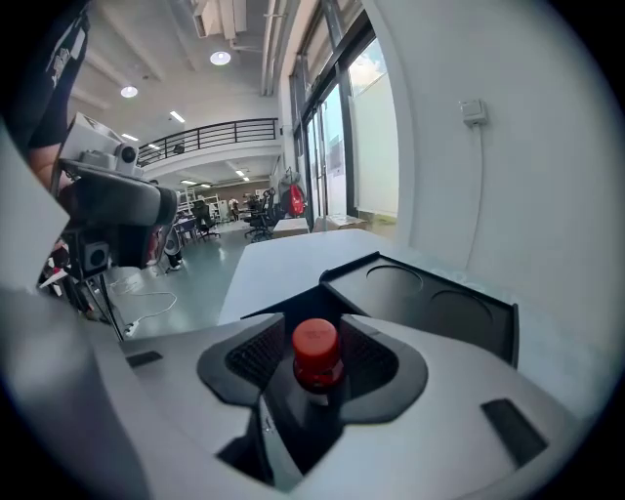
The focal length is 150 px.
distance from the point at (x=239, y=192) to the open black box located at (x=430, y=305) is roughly 5.68 metres
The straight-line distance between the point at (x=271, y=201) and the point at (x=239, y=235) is 1.39 metres.
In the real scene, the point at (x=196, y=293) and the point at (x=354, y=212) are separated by 2.19 metres, point to point.
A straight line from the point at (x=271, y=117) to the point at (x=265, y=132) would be 0.52 metres long.
